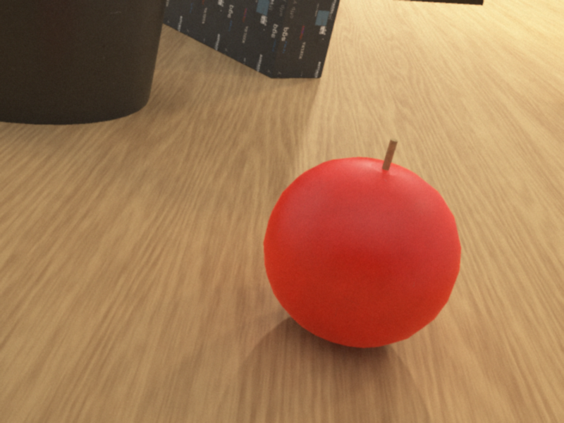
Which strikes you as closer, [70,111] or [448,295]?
[448,295]

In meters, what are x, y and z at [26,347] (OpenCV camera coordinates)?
(-0.075, 0.040, 0.212)

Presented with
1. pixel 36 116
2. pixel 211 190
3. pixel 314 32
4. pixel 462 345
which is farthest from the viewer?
pixel 314 32

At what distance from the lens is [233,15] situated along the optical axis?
0.580m

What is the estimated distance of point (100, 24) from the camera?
36.2 centimetres

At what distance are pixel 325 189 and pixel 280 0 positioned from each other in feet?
1.140

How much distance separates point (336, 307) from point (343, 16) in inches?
30.07

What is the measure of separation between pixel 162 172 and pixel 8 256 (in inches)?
4.31

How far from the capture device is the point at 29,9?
0.340 metres

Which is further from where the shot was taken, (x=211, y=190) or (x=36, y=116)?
(x=36, y=116)

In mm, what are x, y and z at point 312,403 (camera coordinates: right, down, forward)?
(9, 58, 217)

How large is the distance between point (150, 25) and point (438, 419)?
0.885 ft

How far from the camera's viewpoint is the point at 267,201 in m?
0.345

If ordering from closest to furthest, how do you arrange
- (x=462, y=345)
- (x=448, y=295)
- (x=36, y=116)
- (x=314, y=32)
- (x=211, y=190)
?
1. (x=448, y=295)
2. (x=462, y=345)
3. (x=211, y=190)
4. (x=36, y=116)
5. (x=314, y=32)

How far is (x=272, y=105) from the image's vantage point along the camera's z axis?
493 millimetres

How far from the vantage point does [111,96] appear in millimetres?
390

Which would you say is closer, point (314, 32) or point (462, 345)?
point (462, 345)

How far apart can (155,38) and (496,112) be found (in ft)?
1.099

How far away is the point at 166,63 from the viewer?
1.740 ft

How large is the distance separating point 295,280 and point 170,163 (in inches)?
6.12

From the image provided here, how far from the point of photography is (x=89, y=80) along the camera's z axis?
374 millimetres

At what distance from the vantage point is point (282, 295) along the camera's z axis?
234mm

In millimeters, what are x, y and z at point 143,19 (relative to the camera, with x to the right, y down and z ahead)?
(-74, -103, 387)
